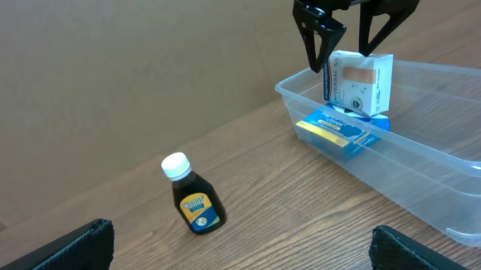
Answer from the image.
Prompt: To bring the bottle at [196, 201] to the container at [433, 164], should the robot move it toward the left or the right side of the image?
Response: right

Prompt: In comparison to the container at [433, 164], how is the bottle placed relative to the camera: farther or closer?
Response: farther

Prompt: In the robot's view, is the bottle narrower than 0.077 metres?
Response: Yes

